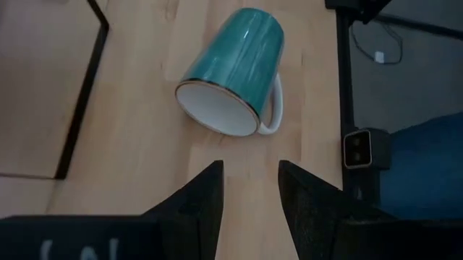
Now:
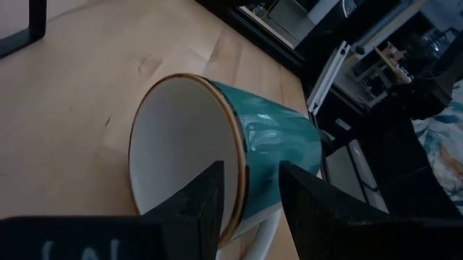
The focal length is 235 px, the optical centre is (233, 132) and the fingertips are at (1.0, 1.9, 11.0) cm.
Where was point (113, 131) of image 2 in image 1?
[168, 68]
